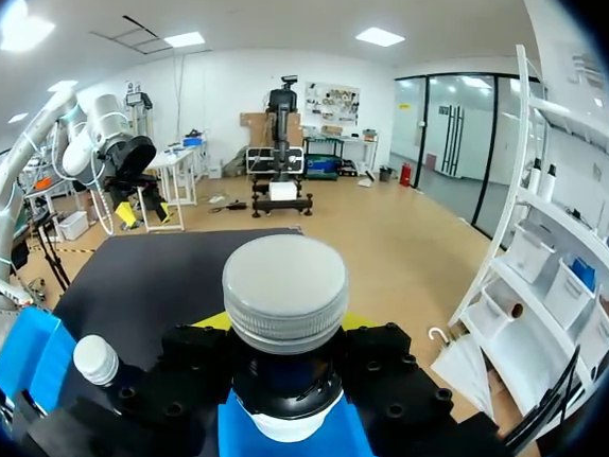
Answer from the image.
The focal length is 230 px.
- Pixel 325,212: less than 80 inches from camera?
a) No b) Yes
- a)
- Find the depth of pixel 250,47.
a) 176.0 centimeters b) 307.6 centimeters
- b)
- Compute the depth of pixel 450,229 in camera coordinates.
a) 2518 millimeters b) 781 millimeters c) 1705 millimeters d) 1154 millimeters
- a)
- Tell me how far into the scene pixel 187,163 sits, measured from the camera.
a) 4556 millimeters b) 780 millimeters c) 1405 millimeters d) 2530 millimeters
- d)
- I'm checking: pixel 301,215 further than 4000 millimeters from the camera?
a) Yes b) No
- b)
